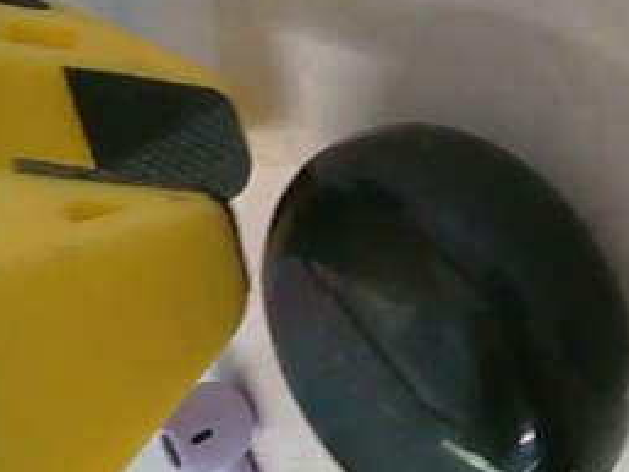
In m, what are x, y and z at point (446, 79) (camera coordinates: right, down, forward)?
(0.015, -0.018, 0.110)

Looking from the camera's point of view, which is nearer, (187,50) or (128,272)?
(128,272)

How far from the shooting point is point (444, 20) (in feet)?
0.350

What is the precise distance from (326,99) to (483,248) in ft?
0.140

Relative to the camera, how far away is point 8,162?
13.2 centimetres

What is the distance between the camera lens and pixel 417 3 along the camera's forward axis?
109 millimetres

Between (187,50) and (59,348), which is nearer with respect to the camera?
(59,348)

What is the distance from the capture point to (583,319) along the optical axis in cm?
9.2

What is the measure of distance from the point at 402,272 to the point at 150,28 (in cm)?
7.7

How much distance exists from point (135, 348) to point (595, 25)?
5.4 centimetres

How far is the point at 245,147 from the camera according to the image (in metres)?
0.136

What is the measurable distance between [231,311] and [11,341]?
0.083 feet

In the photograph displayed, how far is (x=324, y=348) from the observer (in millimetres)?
112

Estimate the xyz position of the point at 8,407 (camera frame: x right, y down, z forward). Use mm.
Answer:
(-25, 14, 86)

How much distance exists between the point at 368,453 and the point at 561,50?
5.0 centimetres

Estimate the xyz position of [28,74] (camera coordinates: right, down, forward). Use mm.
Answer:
(-36, -21, 127)

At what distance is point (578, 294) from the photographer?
3.65 inches

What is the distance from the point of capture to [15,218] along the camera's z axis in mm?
90

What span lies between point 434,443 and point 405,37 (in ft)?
0.153

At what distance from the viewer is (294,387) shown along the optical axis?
0.121m

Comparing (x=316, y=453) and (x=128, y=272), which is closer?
(x=128, y=272)
